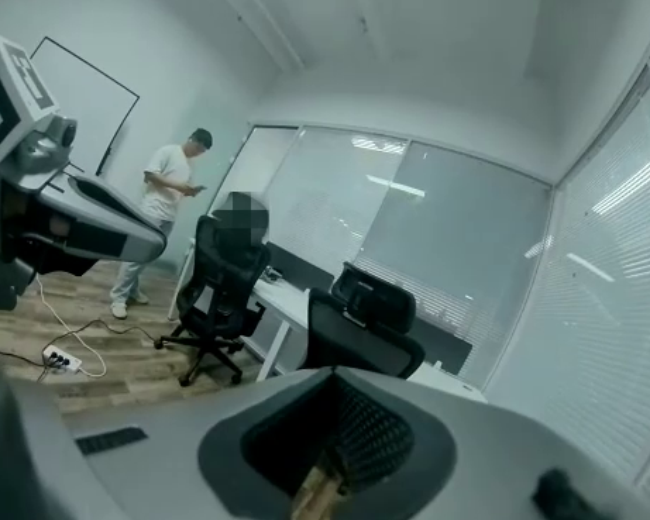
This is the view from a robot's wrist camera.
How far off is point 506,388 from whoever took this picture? About 0.989 m
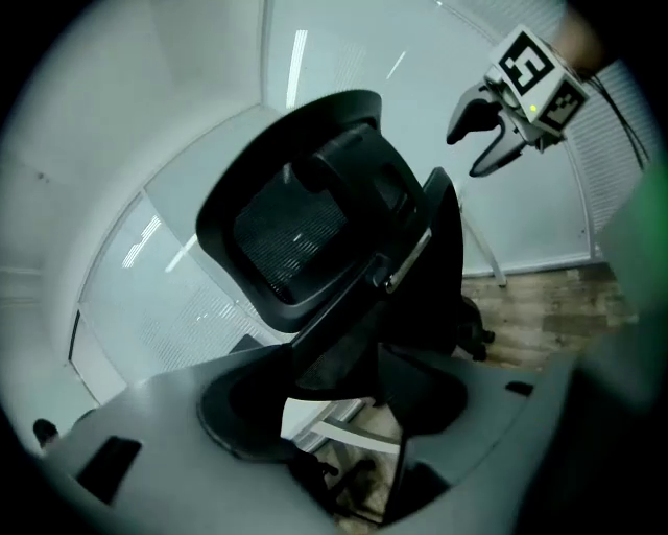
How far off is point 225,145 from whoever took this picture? About 0.919 m
